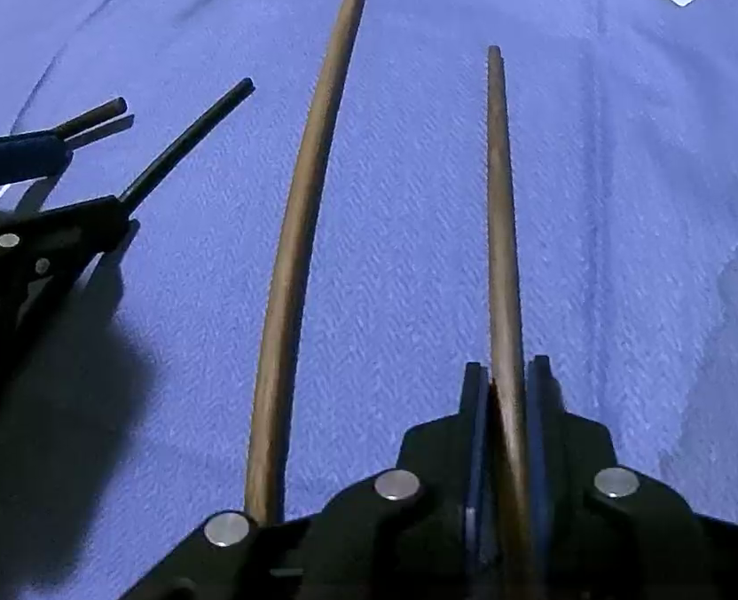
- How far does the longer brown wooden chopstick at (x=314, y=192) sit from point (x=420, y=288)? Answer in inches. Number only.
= 1.8
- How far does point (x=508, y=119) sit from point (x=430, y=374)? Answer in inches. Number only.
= 3.3
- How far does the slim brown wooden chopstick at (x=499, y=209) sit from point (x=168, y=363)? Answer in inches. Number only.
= 4.1
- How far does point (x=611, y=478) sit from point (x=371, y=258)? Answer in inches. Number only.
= 3.6
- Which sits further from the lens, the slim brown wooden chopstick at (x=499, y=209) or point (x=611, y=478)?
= slim brown wooden chopstick at (x=499, y=209)
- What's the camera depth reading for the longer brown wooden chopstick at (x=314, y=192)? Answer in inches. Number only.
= 6.3
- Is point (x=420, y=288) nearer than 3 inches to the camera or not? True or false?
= False
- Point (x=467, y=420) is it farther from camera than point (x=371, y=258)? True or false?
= False
